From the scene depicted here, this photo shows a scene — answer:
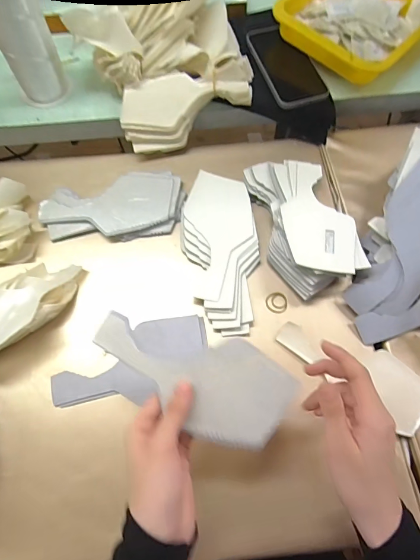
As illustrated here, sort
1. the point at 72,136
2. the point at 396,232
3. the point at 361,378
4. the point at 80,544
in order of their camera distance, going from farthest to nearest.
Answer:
the point at 72,136, the point at 396,232, the point at 80,544, the point at 361,378

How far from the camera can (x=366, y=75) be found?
0.526 metres

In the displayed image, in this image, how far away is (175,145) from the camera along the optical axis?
533 mm

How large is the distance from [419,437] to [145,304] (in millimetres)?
350

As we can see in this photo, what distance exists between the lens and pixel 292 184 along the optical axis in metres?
0.499

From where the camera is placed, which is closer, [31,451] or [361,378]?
[361,378]

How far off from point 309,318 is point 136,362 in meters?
0.235

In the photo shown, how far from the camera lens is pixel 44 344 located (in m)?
0.444

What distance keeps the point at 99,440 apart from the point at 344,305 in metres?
0.333

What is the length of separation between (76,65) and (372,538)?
70.6 centimetres

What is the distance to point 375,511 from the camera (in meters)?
0.290

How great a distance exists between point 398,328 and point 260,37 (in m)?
0.483

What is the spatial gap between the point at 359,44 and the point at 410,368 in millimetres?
476

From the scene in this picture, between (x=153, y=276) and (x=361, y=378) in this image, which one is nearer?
(x=361, y=378)

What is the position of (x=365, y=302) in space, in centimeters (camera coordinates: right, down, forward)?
(18.8, 2.8, 44.1)

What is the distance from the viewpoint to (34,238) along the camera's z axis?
49.8 centimetres

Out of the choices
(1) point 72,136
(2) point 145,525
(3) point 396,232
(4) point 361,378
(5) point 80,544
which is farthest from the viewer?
(1) point 72,136

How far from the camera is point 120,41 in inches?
20.13

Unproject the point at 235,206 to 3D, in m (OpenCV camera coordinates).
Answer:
(0.035, -0.099, 0.491)

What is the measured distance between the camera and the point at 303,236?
17.93 inches

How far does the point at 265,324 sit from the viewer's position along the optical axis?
1.501 ft

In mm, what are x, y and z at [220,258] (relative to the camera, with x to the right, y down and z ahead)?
(14, -28, 471)

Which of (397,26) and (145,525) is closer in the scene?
(145,525)
